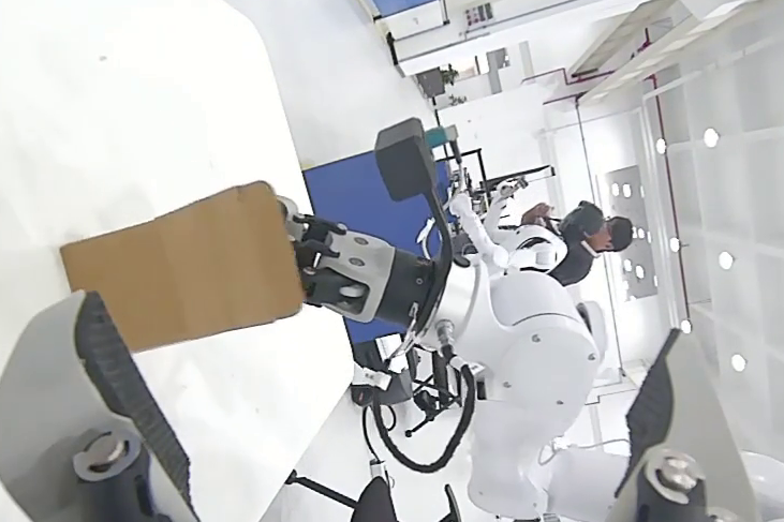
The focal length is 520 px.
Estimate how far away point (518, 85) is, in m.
7.021
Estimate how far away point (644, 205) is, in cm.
686.6
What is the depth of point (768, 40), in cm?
463.6
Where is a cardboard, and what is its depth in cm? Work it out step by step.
Position in the image: (206, 269)
Endpoints: (165, 215), (201, 336)
Span in the image = sqrt((201 - 165)^2 + (336 - 215)^2) = 126 px
True span ≈ 7.9 cm
Depth = focal length * true span / span in the image = 520 * 7.9 / 126 = 32.6 cm
